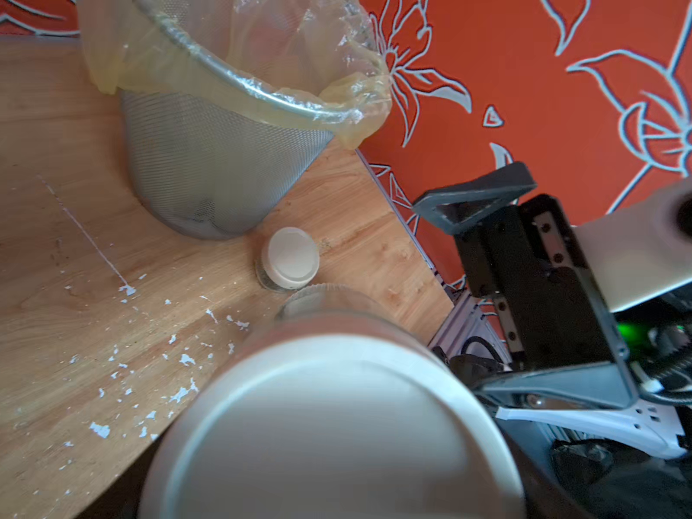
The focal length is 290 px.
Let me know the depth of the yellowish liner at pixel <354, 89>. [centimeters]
Around 28.4 centimeters.
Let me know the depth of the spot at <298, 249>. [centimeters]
Around 41.6 centimeters.
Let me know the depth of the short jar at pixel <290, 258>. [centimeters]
Around 40.5 centimeters.
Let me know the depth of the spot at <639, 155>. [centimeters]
Around 49.5 centimeters.
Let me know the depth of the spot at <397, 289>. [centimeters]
Around 62.6 centimeters.
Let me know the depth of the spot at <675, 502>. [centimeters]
Around 57.6 centimeters.
